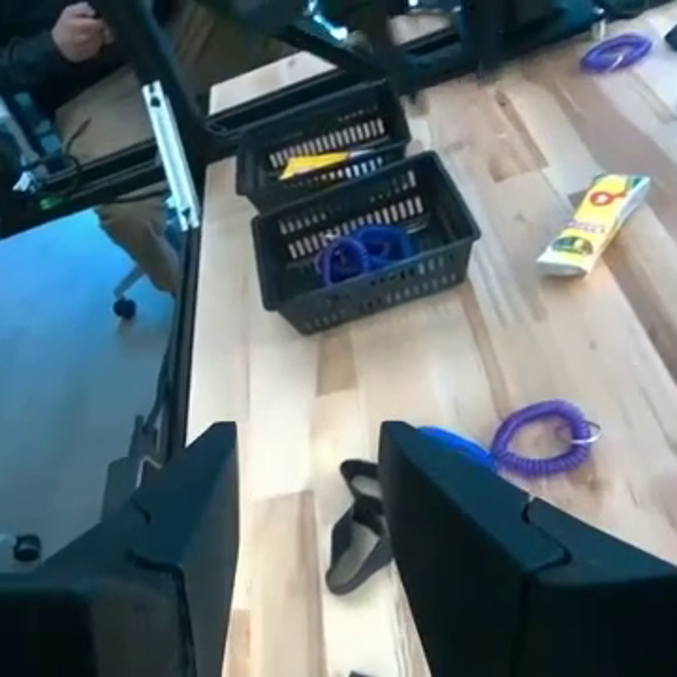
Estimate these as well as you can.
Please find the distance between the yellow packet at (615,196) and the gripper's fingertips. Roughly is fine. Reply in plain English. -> roughly 16 inches
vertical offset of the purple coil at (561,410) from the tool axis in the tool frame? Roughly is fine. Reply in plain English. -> The gripper should go 4 inches down.
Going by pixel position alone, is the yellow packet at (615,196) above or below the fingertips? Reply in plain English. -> The yellow packet at (615,196) appears above the fingertips in the camera image.
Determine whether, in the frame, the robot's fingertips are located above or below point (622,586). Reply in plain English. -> In the frame, the robot's fingertips are above point (622,586).
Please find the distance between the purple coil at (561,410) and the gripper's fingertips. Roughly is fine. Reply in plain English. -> roughly 12 inches
